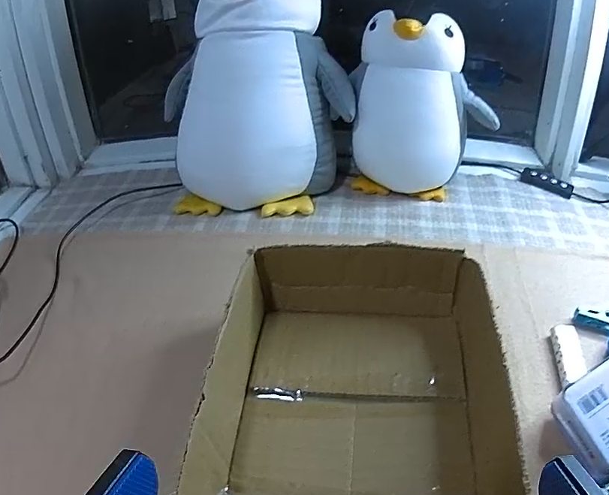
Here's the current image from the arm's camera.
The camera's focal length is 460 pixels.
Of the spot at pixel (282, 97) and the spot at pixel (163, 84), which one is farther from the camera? the spot at pixel (163, 84)
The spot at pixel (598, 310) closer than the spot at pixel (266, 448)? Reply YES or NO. NO
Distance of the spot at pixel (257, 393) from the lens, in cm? 31.0 cm
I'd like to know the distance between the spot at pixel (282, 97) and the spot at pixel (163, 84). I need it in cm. 24.4 cm
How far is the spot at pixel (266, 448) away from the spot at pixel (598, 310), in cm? 29.4 cm
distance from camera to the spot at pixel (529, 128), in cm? 55.5 cm
